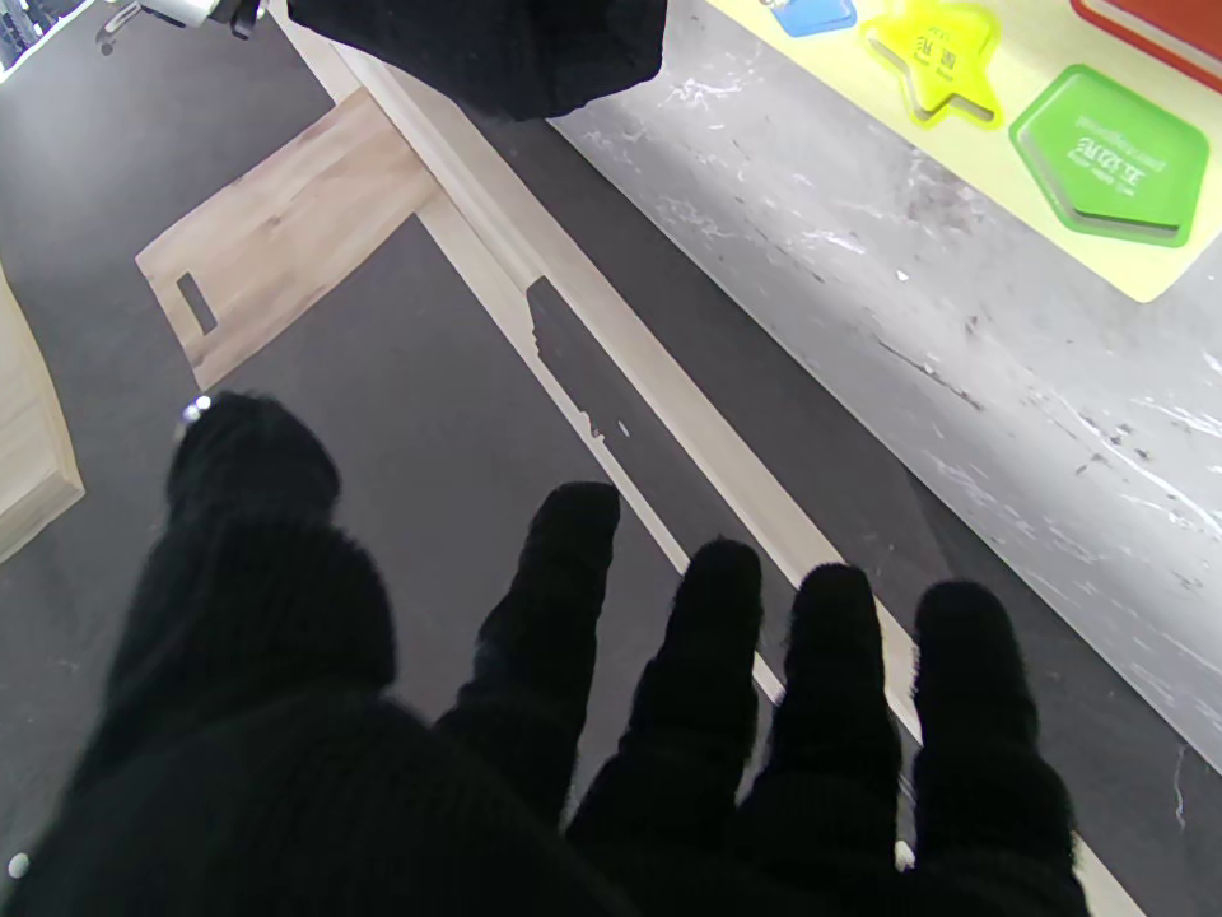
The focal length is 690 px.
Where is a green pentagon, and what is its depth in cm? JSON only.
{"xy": [1114, 158], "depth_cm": 16.2}
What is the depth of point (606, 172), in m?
0.601
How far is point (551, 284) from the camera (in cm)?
60.6
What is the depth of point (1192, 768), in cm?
38.5
